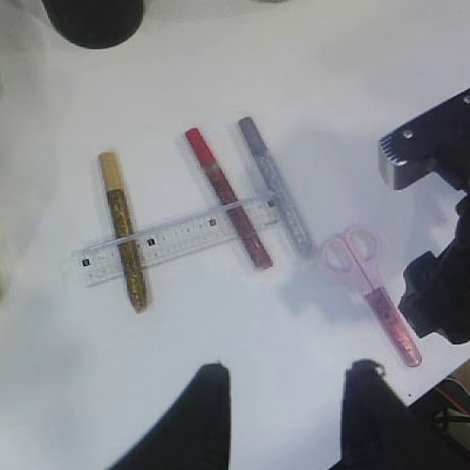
(1) In image terms, is the ruler at column 176, row 235 left of the end effector?
Solution: yes
(2) From the fingertips, how far forward (along the gripper axis) is the ruler at column 176, row 235?
Solution: 33.0 cm
